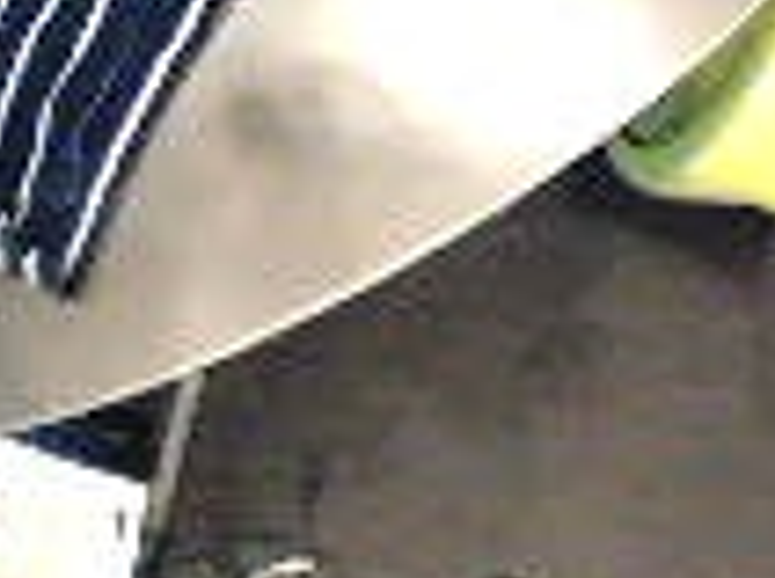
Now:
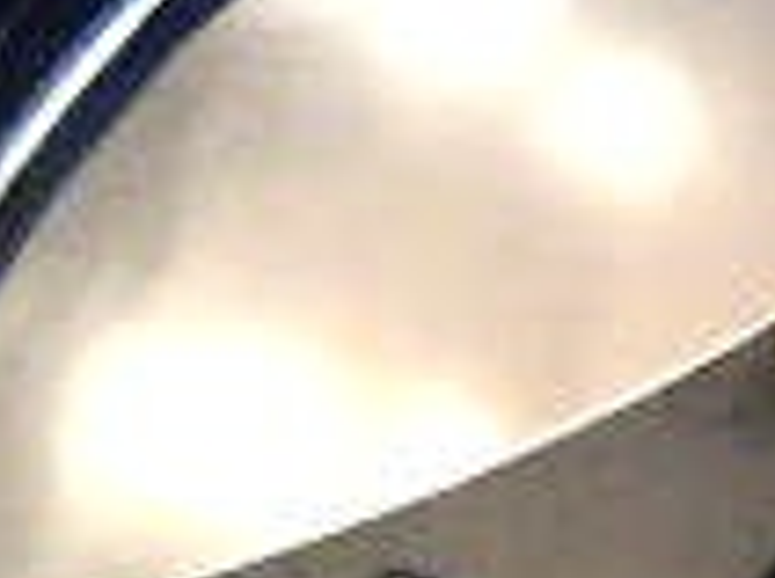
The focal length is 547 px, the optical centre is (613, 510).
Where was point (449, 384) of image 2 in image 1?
[248, 268]
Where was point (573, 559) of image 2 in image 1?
[683, 575]
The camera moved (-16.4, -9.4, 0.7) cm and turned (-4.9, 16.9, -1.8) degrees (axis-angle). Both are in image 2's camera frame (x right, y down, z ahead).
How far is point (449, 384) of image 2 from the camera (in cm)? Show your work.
Same point in image 1: (248, 268)
Lens distortion: too large to triangulate
Depth by eye ≈ 12.7 cm
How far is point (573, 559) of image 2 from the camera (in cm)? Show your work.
Same point in image 1: (683, 575)
Lens distortion: small
With the camera's turn undone = (683, 575) rotated by (4.9, -16.9, 1.8) degrees = (519, 527)
Disparity in x = 519 − 573 = -54 px
Pixels from centre = 519 − 613 = -94 px
Depth = (focal length × move right − pixels from centre × move ahead) ÷ disparity = (547 × (-16.4) − (-94) × 0.7) ÷ (-54) = (-8970.8 − (-65.8)) ÷ (-54) = -8905 ÷ (-54) = 164.9 cm
